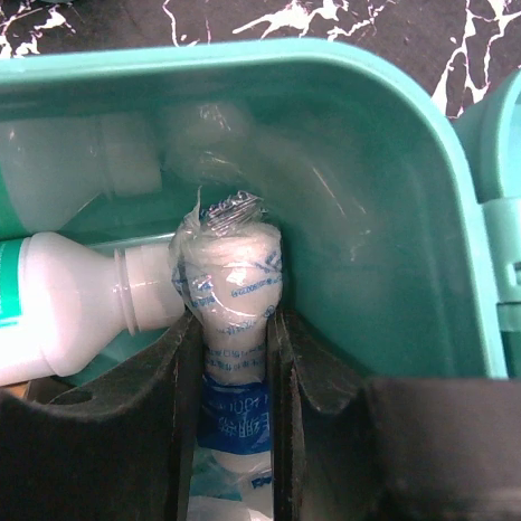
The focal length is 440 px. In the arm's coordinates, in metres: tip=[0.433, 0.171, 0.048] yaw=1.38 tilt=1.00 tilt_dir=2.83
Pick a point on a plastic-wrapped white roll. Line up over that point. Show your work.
Plastic-wrapped white roll: at (230, 273)
Going straight down, the gripper lands at: (237, 315)
Error right in the image: about -0.006 m
Error up in the image: about 0.012 m
Image right, in the arm's axes = (cos(yaw), sin(yaw)) = (cos(1.38), sin(1.38)) = (0.190, 0.982)
Image up, in the arm's axes = (-sin(yaw), cos(yaw)) = (-0.982, 0.190)
Move = error right * image right + error up * image up = -0.006 * (0.190, 0.982) + 0.012 * (-0.982, 0.190) = (-0.013, -0.004) m
Target = tip + move = (0.433, 0.171) + (-0.013, -0.004) = (0.420, 0.167) m
Length of the move = sqrt((-0.013)^2 + (-0.004)^2) = 0.014 m
Lined up to begin with (within 0.02 m)? 0.014 < 0.02, so yes
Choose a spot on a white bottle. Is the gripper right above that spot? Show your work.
White bottle: at (3, 318)
Going straight down, the gripper lands at: (237, 315)
Error right in the image: about -0.066 m
Error up in the image: about -0.001 m
Image right, in the arm's axes = (cos(yaw), sin(yaw)) = (cos(1.38), sin(1.38)) = (0.190, 0.982)
Image up, in the arm's axes = (-sin(yaw), cos(yaw)) = (-0.982, 0.190)
Move = error right * image right + error up * image up = -0.066 * (0.190, 0.982) + (-0.001) * (-0.982, 0.190) = (-0.012, -0.065) m
Target = tip + move = (0.433, 0.171) + (-0.012, -0.065) = (0.421, 0.106) m
Length of the move = sqrt((-0.012)^2 + (-0.065)^2) = 0.066 m
Lined up (within 0.02 m)? 0.066 >= 0.02, so no
